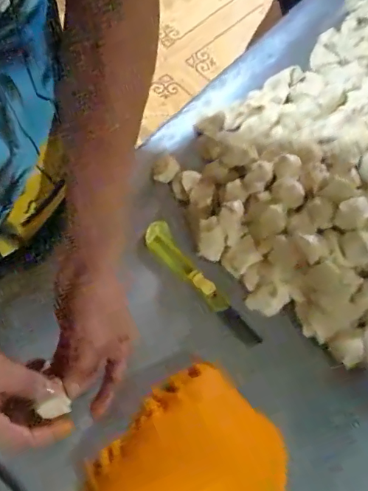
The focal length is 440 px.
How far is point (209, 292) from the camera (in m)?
0.517
